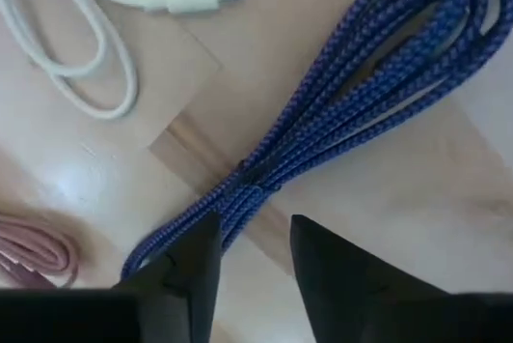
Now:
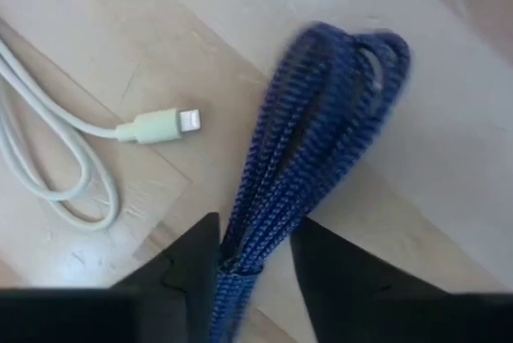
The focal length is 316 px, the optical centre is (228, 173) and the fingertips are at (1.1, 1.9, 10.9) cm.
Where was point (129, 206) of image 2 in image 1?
[149, 92]
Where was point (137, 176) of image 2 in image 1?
[160, 57]
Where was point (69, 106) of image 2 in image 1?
out of view
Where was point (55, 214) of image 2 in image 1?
[60, 94]
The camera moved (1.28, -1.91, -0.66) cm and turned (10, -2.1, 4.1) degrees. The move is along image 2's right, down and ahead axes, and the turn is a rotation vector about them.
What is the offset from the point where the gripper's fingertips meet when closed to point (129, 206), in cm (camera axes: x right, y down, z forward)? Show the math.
Same point in image 1: (149, 92)
Lens distortion: small
With the camera's turn undone = (149, 92) rotated by (-10, 2.1, -4.1) degrees = (160, 154)
Shift in y = 154 - 206 = -52 px
Pixels from centre = 154 - 173 = -19 px
Depth = (focal length * move down - pixels from centre * move ahead) / shift = (316 * (-1.91) - (-19) * (-0.66)) / (-52) = (-603.56 - 12.54) / (-52) = -616.1 / (-52) = 11.8 cm
Right of the camera = (x - centre x) * depth / focal length = (129 - 228) * 11.8 / 316 = -3.7 cm
Down from the camera = (y - centre y) * depth / focal length = (206 - 173) * 11.8 / 316 = 1.2 cm
Offset = (right, down, depth) - fingertips = (-3.7, 1.2, 11.8) - (1.1, 1.9, 10.9) = (-4.8, -0.7, 0.9) cm
Would the fingertips close on that exact spot? maybe
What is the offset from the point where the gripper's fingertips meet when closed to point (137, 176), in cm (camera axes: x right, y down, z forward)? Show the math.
Same point in image 1: (160, 57)
Lens distortion: small
With the camera's turn undone = (160, 57) rotated by (-10, 2.1, -4.1) degrees = (169, 121)
Shift in y = 121 - 176 = -55 px
Pixels from centre = 121 - 173 = -52 px
Depth = (focal length * move down - pixels from centre * move ahead) / shift = (316 * (-1.91) - (-52) * (-0.66)) / (-55) = (-603.56 - 34.32) / (-55) = -637.88 / (-55) = 11.6 cm
Right of the camera = (x - centre x) * depth / focal length = (137 - 228) * 11.6 / 316 = -3.3 cm
Down from the camera = (y - centre y) * depth / focal length = (176 - 173) * 11.6 / 316 = 0.1 cm
Offset = (right, down, depth) - fingertips = (-3.3, 0.1, 11.6) - (1.1, 1.9, 10.9) = (-4.4, -1.8, 0.7) cm
Would the fingertips close on that exact spot? maybe
